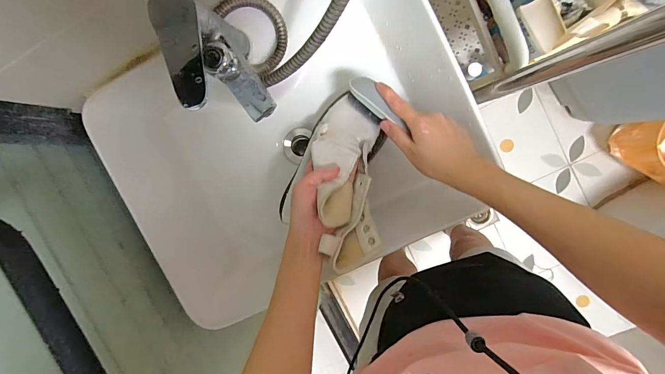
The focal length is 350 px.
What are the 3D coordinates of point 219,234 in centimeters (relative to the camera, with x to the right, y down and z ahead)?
(-18.5, 7.7, 57.3)

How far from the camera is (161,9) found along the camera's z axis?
28.5cm

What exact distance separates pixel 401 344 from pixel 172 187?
40.2 cm

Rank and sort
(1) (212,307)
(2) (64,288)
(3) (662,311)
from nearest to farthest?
1. (3) (662,311)
2. (2) (64,288)
3. (1) (212,307)

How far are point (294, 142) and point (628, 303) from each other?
0.45 m

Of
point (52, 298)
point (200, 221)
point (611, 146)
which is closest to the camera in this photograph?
point (52, 298)

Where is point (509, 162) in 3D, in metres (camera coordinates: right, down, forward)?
(0.593, -0.081, 1.168)

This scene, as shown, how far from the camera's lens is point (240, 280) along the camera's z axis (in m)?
0.55

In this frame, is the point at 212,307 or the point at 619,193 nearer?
the point at 212,307

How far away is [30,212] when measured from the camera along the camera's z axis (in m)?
0.39

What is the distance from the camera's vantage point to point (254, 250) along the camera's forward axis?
0.58m

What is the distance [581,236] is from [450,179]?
130mm

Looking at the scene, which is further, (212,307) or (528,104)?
(528,104)

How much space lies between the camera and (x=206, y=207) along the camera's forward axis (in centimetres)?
57.3

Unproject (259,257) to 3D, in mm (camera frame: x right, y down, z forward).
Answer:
(-122, 119, 582)

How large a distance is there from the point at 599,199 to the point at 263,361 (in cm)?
125.3

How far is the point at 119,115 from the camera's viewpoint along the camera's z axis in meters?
0.49

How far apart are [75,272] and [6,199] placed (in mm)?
103

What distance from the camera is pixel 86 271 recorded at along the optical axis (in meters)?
0.42

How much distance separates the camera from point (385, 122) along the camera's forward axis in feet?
1.41

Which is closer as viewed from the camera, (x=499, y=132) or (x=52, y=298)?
(x=52, y=298)

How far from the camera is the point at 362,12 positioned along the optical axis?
0.50 meters

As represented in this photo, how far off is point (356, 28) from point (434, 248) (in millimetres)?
894
